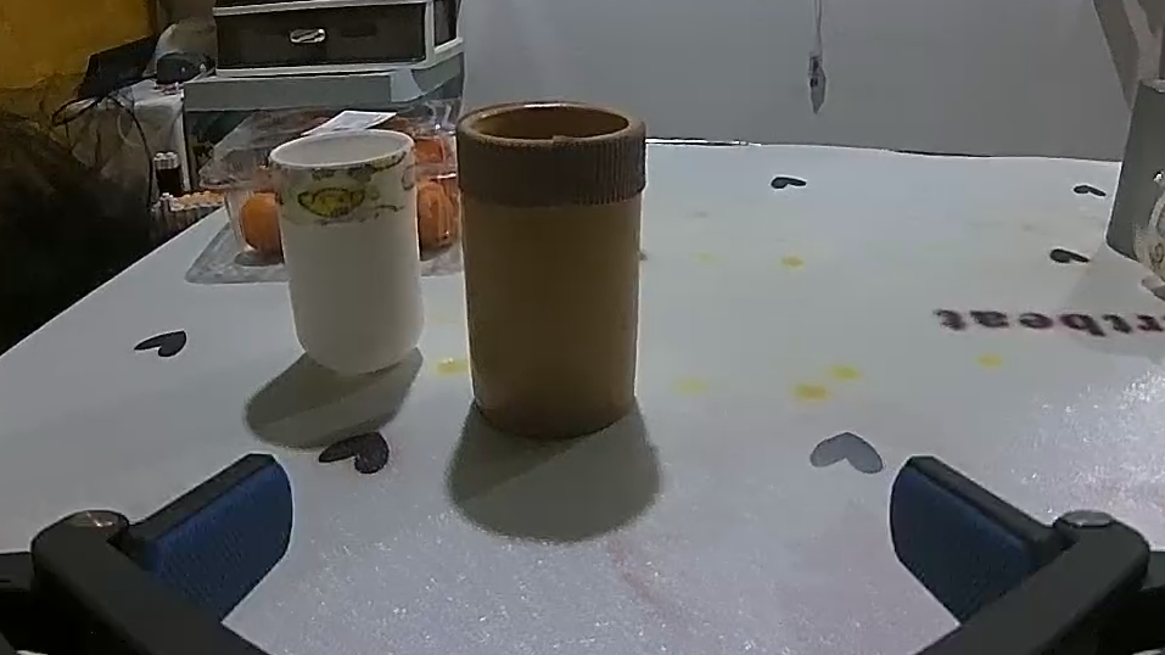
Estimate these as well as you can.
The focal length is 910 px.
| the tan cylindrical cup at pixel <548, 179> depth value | 32.2cm. |
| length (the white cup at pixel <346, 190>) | 11.1cm. |
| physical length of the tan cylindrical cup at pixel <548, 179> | 13.6cm. |
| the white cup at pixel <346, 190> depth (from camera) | 36.6cm. |
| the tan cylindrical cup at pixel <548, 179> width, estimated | 6.7cm. |
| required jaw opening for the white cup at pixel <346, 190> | 5.9cm. |
